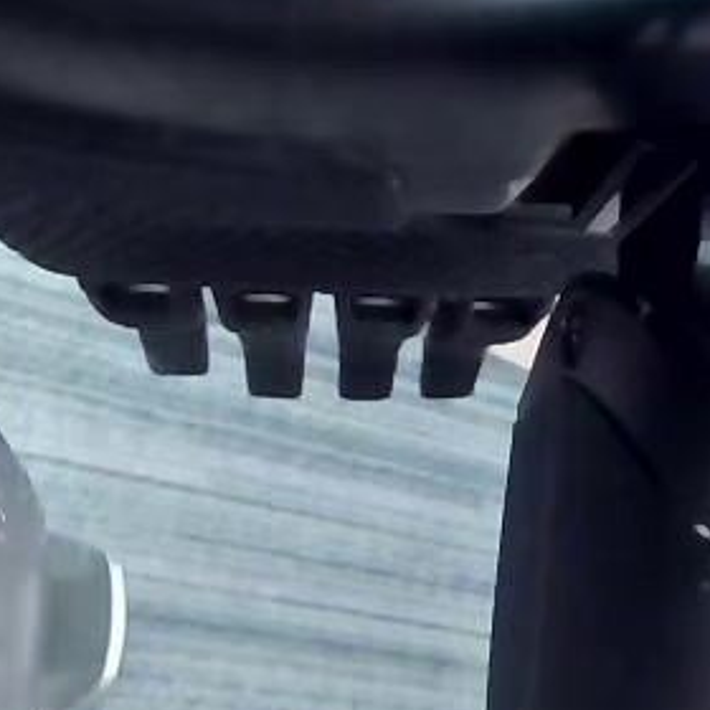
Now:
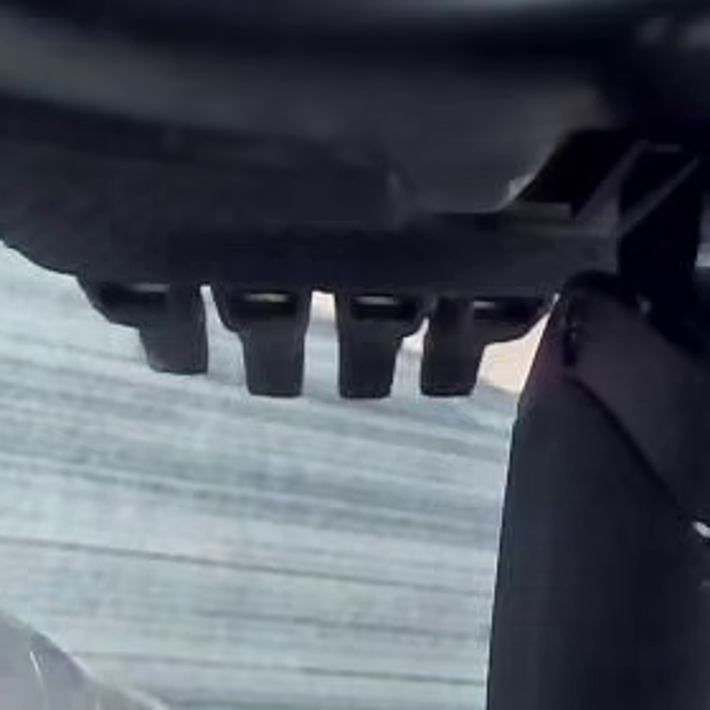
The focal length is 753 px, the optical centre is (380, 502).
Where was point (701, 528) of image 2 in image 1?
on the gripper
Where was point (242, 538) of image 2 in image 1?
[225, 470]
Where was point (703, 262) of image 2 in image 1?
on the gripper
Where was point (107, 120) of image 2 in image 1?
on the gripper
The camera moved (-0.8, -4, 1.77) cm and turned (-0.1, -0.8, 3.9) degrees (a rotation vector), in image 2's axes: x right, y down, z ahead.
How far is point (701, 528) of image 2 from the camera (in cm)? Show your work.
In image 1: it moves with the camera, so can't triangulate
Depth ≈ 4.7 cm
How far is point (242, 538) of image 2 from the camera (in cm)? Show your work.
In image 1: (225, 470)
Lens distortion: small
Corrected for the turn = (225, 470) rotated by (0.1, 0.8, -3.9) degrees = (234, 479)
Parallax in y = 479 - 538 = -59 px
Pixels from centre = 479 - 502 = -23 px
Depth = (focal length · move down - pixels from centre · move ahead) / parallax = (753 · (-4) - (-23) · 1.77) / (-59) = (-3012 - (-40.71)) / (-59) = -2971.29 / (-59) = 50.4 cm
